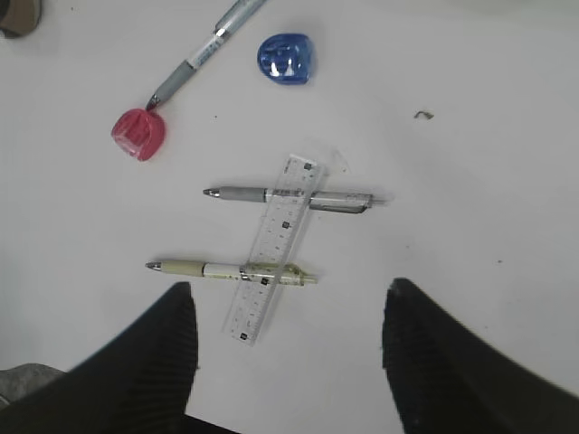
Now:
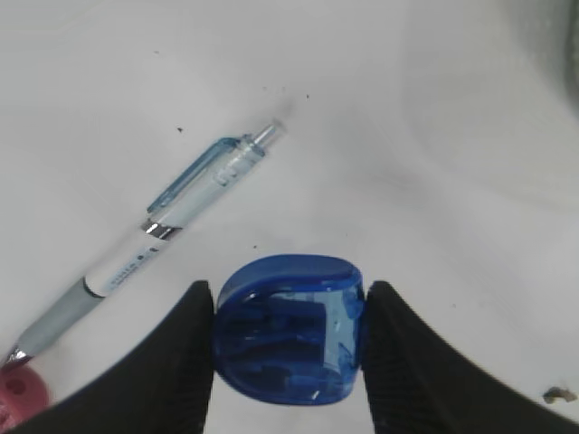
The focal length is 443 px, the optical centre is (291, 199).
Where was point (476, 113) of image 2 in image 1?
out of view
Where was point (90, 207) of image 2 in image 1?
[192, 28]
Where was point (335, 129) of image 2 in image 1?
out of view
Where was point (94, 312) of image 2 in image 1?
[191, 80]
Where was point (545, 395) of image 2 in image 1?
[414, 119]
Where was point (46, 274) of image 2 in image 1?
[170, 63]
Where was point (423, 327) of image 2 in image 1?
on the gripper
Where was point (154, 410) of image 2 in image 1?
on the gripper
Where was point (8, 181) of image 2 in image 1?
[158, 18]
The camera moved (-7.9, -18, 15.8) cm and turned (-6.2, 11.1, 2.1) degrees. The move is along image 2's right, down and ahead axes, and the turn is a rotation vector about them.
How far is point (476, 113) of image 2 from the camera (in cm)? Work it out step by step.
In image 1: out of view, so can't triangulate
Depth by eye ≈ 16.1 cm
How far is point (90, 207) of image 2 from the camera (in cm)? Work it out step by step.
In image 1: (192, 28)
Lens distortion: small
Without the rotation = (192, 28) rotated by (6.2, -11.1, -2.1) degrees = (80, -38)
Shift in y = -38 − 207 = -245 px
Pixels from centre = -38 − 199 = -237 px
Depth = (focal length × move down − pixels from centre × move ahead) ÷ shift = (443 × (-18) − (-237) × 15.8) ÷ (-245) = (-7974 − (-3744.6)) ÷ (-245) = -4229.4 ÷ (-245) = 17.3 cm
